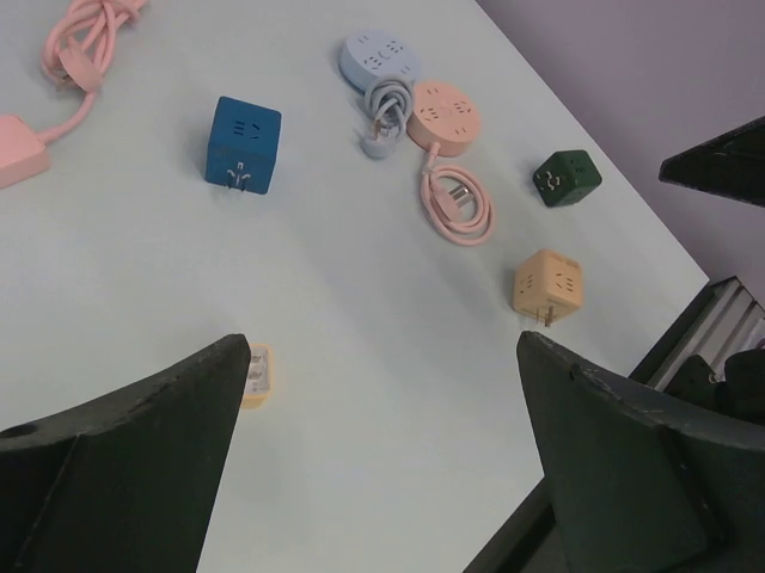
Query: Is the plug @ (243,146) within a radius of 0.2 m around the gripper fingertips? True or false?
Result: False
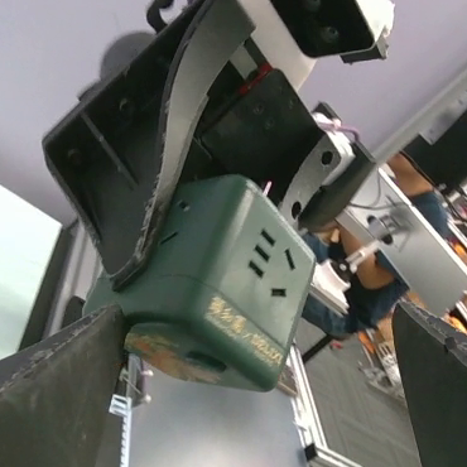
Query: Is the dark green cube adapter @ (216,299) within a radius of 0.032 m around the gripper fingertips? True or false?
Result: True
